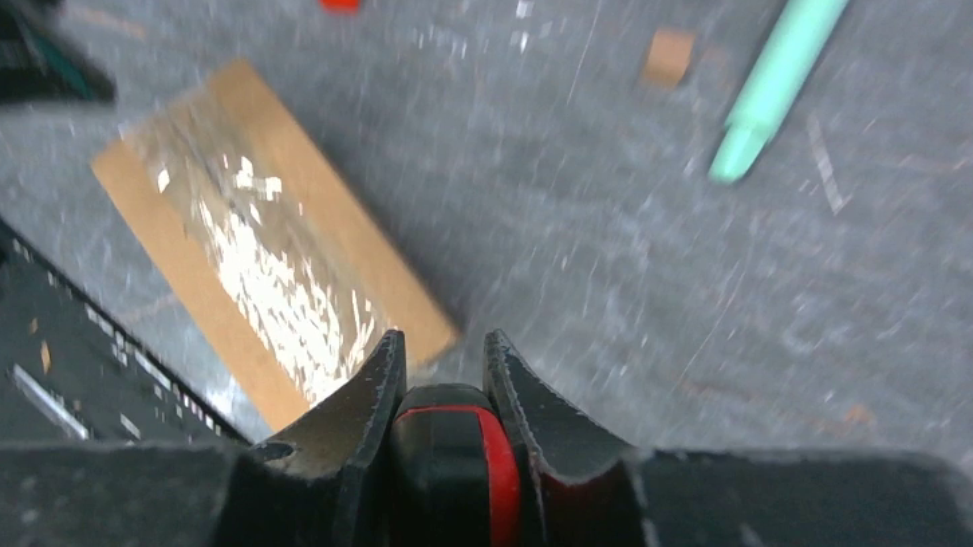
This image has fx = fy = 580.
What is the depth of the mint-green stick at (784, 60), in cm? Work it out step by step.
Real size ≈ 3.3 cm
Edge pixels: (763, 48), (808, 74)
Size in the image = √((808 - 763)² + (74 - 48)²) = 52 px
Distance = focal length × real size / size in the image = 580 × 3.3 / 52 = 36.8 cm
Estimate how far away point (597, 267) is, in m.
0.388
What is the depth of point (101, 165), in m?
0.285
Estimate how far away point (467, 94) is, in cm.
40.5
